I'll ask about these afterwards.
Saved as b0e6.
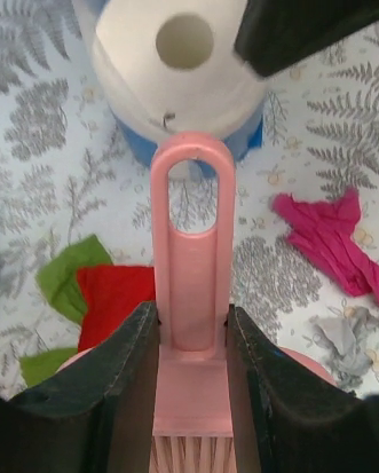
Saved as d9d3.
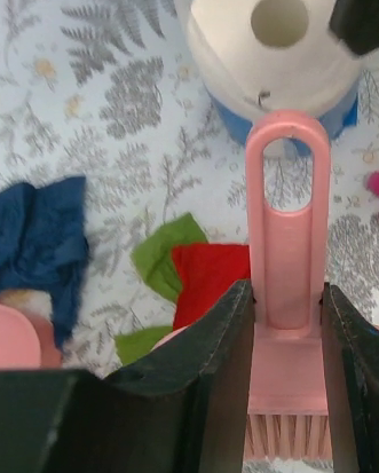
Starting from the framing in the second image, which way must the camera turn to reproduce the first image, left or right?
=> Right
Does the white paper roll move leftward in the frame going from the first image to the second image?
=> No
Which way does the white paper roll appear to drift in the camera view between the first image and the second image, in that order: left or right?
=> Right
